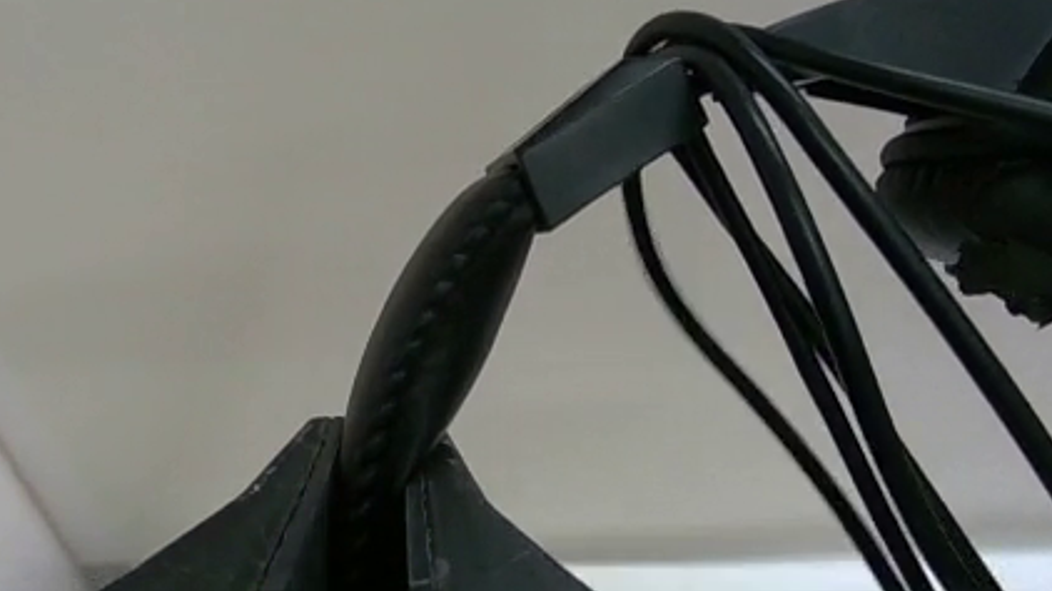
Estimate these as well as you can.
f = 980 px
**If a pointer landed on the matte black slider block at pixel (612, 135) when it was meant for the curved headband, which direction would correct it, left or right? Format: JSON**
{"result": "left"}

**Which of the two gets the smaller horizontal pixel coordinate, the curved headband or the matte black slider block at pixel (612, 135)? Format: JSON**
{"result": "the curved headband"}

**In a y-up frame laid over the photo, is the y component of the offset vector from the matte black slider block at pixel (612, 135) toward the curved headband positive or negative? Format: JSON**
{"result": "negative"}

